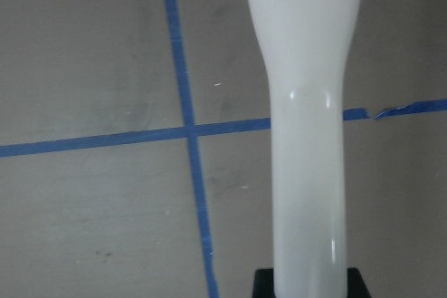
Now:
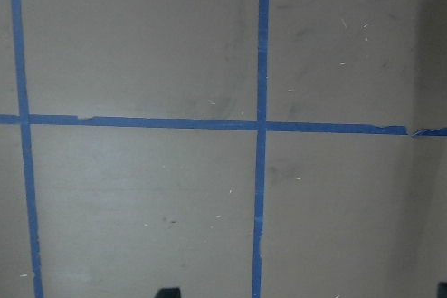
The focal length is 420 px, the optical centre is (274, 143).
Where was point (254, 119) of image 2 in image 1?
[181, 124]
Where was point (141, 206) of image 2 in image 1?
[68, 241]
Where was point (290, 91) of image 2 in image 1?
[218, 84]
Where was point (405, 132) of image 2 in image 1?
[366, 115]
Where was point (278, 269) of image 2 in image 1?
[239, 292]
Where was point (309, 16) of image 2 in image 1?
out of view
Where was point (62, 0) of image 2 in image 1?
out of view
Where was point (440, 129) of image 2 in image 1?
[407, 107]
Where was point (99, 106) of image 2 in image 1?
out of view
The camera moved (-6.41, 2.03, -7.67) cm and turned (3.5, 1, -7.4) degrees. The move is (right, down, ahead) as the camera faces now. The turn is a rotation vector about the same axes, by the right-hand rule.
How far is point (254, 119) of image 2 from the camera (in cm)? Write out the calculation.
Match in image 1: (181, 124)
Lens distortion: small
With the camera's turn undone = (181, 124) rotated by (-3.5, -1, 7.4) degrees = (175, 137)
Shift in x = 175 - 254 = -79 px
Pixels from centre = 175 - 274 = -99 px
Depth = (focal length × move right - pixels from centre × move ahead) / shift = (420 × (-6.41) - (-99) × (-7.67)) / (-79) = (-2692.2 - 759.33) / (-79) = -3451.53 / (-79) = 43.7 cm
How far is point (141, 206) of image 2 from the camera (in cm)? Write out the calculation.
Match in image 1: (68, 241)
Lens distortion: small
With the camera's turn undone = (68, 241) rotated by (-3.5, -1, 7.4) degrees = (43, 241)
Shift in x = 43 - 141 = -98 px
Pixels from centre = 43 - 274 = -231 px
Depth = (focal length × move right - pixels from centre × move ahead) / shift = (420 × (-6.41) - (-231) × (-7.67)) / (-98) = (-2692.2 - 1771.77) / (-98) = -4463.97 / (-98) = 45.6 cm
